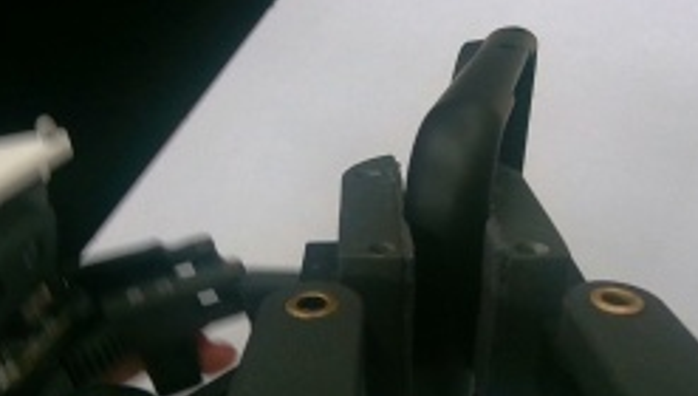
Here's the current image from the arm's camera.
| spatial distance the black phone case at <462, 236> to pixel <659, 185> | 209 mm |
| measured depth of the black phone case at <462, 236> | 87 mm |
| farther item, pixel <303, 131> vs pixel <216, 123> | Pixel <216, 123> |
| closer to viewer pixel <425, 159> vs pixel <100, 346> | Pixel <425, 159> |
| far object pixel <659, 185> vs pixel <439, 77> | Pixel <439, 77> |
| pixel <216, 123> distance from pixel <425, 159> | 431 mm |
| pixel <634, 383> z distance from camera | 59 mm |
